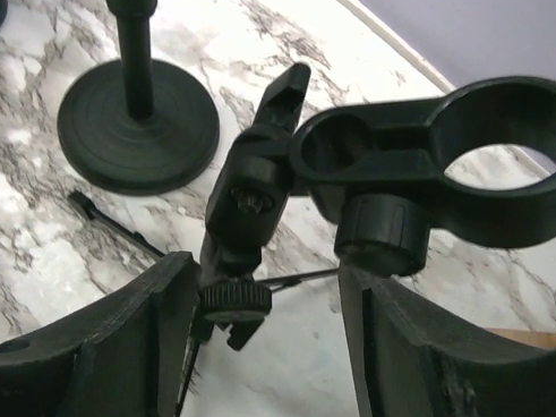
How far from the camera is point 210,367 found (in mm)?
264

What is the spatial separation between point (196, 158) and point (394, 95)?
19.2 centimetres

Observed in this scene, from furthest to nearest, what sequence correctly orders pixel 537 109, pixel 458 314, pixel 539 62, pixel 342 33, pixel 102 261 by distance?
pixel 342 33, pixel 539 62, pixel 458 314, pixel 102 261, pixel 537 109

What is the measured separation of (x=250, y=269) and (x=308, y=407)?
0.549 feet

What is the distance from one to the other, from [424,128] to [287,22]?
0.352 meters

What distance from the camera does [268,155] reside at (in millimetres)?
101

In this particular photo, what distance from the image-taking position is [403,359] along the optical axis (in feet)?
0.247

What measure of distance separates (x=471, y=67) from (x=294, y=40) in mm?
163

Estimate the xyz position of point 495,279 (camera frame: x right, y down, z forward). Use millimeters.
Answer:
(165, 54, 334)

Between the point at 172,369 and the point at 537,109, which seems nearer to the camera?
the point at 537,109

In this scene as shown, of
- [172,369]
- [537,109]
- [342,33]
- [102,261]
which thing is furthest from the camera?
[342,33]

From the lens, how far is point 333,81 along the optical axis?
15.03 inches

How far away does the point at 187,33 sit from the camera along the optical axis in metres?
0.367

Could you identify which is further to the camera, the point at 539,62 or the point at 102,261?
the point at 539,62

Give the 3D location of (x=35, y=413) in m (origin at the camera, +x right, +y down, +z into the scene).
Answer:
(-0.031, 0.026, 0.056)

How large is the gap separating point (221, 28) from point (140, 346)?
1.107ft

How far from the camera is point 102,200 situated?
0.293m

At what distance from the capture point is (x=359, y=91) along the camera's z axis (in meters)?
0.383

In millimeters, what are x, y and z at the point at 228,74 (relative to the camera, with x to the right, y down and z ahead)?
(-40, -109, 359)

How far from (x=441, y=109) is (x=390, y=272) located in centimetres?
3.3

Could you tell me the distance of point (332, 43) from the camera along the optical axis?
40.0 cm

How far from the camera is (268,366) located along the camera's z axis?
27.2 centimetres

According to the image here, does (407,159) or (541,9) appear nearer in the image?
(407,159)
